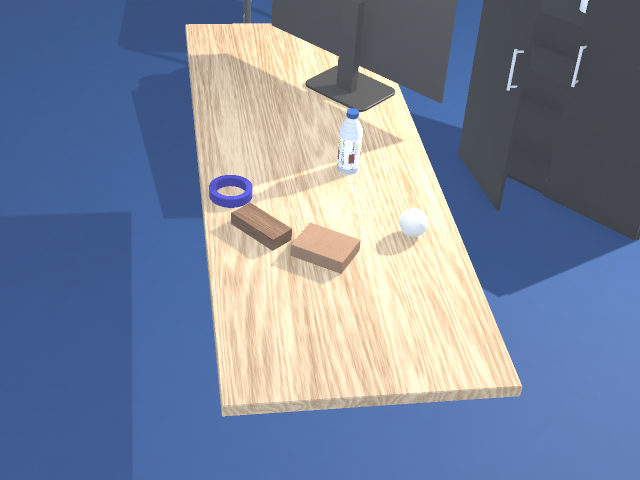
the box seen at [325, 248] depth from viewpoint (feet): 7.6
dist the box seen at [325, 248] to the block seen at [261, 226] (feet): 0.5
the ball seen at [413, 222] camera distance (feet): 7.8
3D distance between the ball seen at [413, 222] and the spot at pixel [335, 11] (feet): 2.6
the spot at pixel [335, 11] depth from viewpoint (feet): 9.4
viewer distance to the block seen at [261, 226] (feet): 7.7
